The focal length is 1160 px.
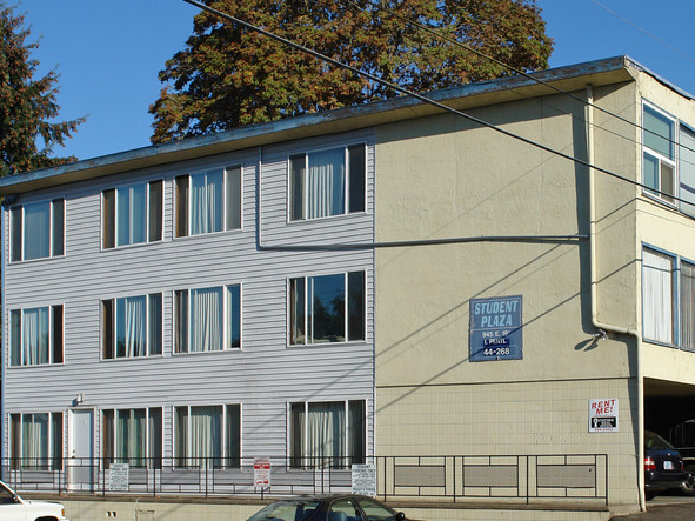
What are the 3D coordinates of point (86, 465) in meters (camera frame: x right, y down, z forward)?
(-6.75, 5.31, 30.68)

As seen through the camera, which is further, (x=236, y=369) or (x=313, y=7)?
(x=313, y=7)

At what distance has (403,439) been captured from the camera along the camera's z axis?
24801 mm

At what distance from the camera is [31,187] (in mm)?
32967

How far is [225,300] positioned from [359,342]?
418cm

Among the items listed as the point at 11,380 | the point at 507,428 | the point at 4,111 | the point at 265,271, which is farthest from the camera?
the point at 4,111

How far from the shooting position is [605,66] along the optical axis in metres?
22.0

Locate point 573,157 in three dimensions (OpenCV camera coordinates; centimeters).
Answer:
(449, -206, 2287)

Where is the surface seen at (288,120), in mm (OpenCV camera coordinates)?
(-1343, -3226, 27055)

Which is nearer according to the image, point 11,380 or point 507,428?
point 507,428

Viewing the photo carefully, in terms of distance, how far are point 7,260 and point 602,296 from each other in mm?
18245

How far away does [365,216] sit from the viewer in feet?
85.9

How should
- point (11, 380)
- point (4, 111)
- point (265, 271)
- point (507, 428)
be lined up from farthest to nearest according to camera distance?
point (4, 111) → point (11, 380) → point (265, 271) → point (507, 428)

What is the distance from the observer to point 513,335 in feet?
77.2

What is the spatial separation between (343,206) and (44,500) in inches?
432

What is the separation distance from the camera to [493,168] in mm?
24267

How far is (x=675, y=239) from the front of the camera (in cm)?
2366

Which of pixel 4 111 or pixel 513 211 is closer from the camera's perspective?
pixel 513 211

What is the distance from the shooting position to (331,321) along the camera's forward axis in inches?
1045

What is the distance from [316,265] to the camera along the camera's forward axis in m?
26.9

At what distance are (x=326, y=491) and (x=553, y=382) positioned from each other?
604cm

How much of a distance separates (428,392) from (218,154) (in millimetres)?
8429

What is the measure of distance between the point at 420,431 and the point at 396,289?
3.14 metres
